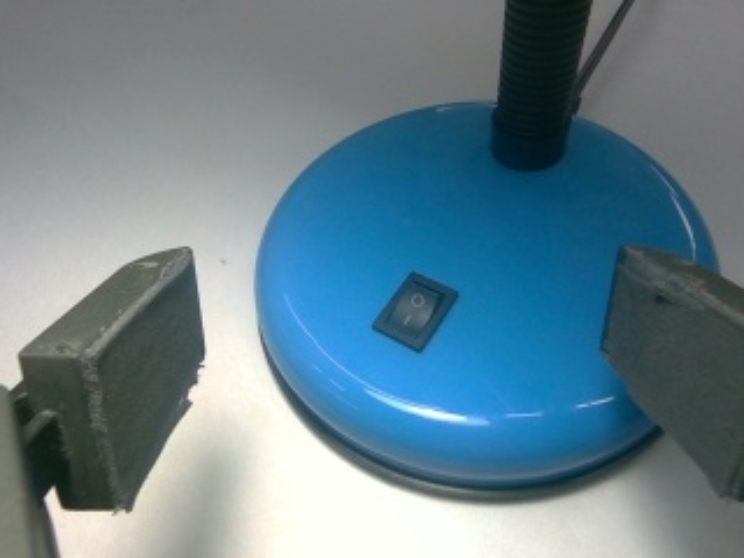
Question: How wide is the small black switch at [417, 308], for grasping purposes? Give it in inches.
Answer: Approximately 0.5 in

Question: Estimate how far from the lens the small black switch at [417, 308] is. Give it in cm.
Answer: Approximately 13.6 cm

